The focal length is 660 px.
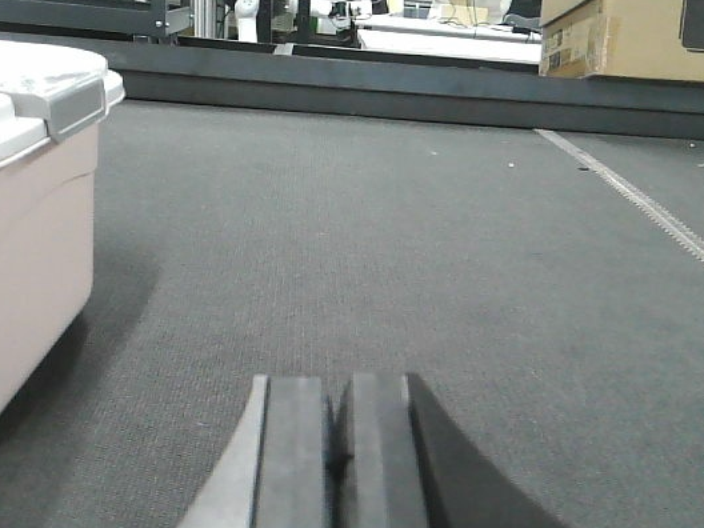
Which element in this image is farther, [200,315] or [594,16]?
[594,16]

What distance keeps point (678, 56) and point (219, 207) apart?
76.9 centimetres

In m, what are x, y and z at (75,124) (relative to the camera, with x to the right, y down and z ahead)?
(-0.133, -0.067, 0.313)

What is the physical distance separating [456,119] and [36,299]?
0.830m

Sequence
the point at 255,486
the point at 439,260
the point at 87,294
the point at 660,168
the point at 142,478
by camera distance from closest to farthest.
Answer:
the point at 255,486 → the point at 142,478 → the point at 87,294 → the point at 439,260 → the point at 660,168

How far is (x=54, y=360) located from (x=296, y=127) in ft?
2.058

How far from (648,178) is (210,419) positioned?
2.198ft

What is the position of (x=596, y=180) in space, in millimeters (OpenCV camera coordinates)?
(286, -98, 786)

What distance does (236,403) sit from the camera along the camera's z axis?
34.8cm

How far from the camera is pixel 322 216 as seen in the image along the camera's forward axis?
2.003ft

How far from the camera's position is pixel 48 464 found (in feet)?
0.963

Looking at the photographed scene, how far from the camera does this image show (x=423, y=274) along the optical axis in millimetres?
510

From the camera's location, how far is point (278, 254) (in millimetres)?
526

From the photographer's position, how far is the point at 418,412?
4.01 inches

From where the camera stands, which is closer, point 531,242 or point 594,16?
point 531,242

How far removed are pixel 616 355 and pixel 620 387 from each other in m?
0.037

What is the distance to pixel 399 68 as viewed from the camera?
3.334 ft

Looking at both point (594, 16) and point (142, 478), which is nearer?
point (142, 478)

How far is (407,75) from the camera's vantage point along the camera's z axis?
3.347 feet

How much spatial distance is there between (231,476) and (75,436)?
10.06 inches

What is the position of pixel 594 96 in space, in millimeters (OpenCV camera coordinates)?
(376, -261, 1039)

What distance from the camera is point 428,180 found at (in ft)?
2.412

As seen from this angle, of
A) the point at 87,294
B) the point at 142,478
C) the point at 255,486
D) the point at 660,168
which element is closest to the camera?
the point at 255,486
